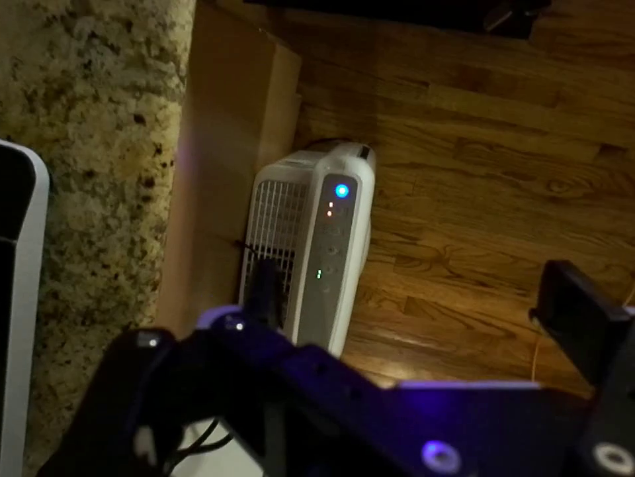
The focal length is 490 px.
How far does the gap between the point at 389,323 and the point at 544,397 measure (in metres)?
1.34

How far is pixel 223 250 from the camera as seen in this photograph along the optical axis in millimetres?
886

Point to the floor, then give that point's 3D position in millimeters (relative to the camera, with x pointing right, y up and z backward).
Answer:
[491,165], at (454, 191, -1261)

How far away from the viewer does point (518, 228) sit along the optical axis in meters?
1.29

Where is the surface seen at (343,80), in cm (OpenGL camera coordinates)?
(6.7, 40.7, -125.3)

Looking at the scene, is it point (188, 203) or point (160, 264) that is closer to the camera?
point (160, 264)

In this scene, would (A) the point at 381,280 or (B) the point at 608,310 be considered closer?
(B) the point at 608,310

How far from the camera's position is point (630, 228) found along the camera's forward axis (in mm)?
1248

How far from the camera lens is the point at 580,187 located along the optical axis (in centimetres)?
124.3

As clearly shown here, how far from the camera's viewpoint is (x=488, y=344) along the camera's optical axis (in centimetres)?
138.7

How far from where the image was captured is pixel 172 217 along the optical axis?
2.085 feet

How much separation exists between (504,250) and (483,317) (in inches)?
7.93

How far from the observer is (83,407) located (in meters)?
0.09

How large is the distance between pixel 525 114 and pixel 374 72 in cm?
39.6

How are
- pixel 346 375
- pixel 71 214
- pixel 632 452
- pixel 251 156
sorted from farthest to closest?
pixel 251 156
pixel 71 214
pixel 346 375
pixel 632 452

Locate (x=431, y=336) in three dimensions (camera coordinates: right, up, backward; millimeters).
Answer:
(331, -283, -1404)

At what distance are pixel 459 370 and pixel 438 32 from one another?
928 mm

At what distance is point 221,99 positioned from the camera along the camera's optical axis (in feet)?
2.40
